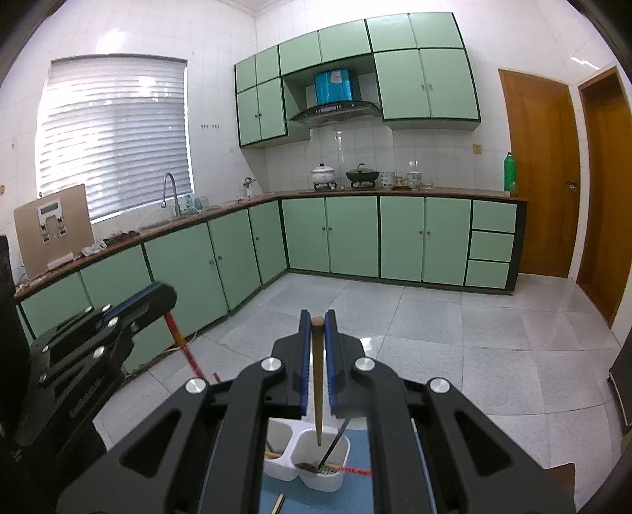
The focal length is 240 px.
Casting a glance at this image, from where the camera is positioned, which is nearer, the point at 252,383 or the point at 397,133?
the point at 252,383

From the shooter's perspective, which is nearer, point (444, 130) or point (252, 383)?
point (252, 383)

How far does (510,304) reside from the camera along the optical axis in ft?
4.47

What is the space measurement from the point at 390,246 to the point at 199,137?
76.97 inches

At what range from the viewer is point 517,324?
1.15 metres

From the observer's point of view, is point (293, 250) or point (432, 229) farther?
point (293, 250)

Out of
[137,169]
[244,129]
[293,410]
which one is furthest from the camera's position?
[244,129]

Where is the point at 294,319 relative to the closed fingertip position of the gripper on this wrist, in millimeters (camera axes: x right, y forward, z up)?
(-160, 1505, -378)

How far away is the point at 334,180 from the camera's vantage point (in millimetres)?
2152

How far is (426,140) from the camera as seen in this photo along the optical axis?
1.83m

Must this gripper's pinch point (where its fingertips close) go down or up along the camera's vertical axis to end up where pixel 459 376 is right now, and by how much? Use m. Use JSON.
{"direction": "down", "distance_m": 0.546}

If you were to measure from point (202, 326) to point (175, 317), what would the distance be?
23.0 centimetres

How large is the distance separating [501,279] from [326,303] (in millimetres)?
1401

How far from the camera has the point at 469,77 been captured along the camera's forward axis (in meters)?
1.12

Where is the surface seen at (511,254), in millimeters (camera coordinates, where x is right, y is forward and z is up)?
(1435, 1362, 35)

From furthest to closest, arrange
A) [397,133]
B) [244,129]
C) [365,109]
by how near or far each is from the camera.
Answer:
[244,129], [397,133], [365,109]

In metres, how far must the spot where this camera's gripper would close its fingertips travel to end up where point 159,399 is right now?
1.35

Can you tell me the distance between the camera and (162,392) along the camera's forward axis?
0.97 metres

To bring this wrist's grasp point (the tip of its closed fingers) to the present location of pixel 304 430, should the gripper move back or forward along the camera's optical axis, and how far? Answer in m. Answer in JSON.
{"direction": "forward", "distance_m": 0.148}

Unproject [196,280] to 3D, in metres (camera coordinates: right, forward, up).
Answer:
(-0.784, 1.433, -0.141)

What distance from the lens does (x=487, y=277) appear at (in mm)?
1521

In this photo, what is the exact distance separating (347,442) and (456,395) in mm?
289

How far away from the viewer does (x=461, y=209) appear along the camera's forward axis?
1.47m

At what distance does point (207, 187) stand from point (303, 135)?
1080 mm

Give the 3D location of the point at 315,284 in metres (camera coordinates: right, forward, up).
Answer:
(-0.016, 2.112, -0.221)

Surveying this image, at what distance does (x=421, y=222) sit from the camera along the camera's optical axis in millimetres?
1659

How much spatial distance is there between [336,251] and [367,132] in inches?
46.51
